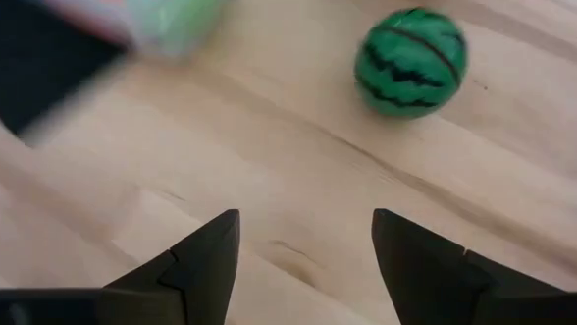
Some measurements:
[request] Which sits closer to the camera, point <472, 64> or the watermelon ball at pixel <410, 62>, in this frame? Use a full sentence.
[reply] Between point <472, 64> and the watermelon ball at pixel <410, 62>, the one that comes first in depth is the watermelon ball at pixel <410, 62>.
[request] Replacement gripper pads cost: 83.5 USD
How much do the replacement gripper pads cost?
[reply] 83.5 USD
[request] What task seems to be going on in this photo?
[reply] A gripper with open jaws seems to be getting ready to pick something up from a tabletop.
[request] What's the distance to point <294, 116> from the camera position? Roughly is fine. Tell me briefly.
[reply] From the lens, point <294, 116> is about 21 centimeters away.
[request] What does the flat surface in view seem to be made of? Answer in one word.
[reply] Wood
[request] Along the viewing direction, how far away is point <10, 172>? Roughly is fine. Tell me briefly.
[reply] Measured from the camera, point <10, 172> is 20 centimeters away.
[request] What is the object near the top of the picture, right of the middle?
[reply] It is a green ball with dark stripes, patterned like a watermelon.
